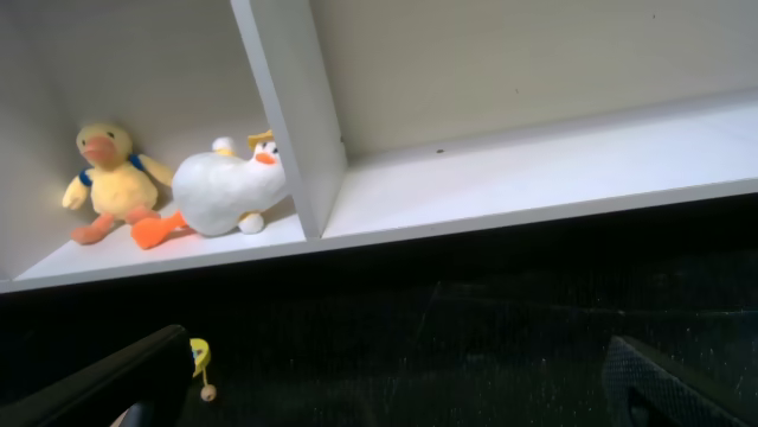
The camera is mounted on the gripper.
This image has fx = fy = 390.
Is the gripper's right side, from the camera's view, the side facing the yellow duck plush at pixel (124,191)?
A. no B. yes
A.
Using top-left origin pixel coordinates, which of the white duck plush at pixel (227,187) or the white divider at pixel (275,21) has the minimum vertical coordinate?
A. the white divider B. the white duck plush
A.
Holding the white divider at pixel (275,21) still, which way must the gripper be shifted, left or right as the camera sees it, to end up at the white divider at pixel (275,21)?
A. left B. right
A.
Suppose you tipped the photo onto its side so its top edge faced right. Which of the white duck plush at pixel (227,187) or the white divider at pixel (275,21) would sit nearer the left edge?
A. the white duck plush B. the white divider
A.
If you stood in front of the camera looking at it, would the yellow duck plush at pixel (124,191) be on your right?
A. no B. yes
B.
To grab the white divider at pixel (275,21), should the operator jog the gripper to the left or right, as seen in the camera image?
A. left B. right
A.
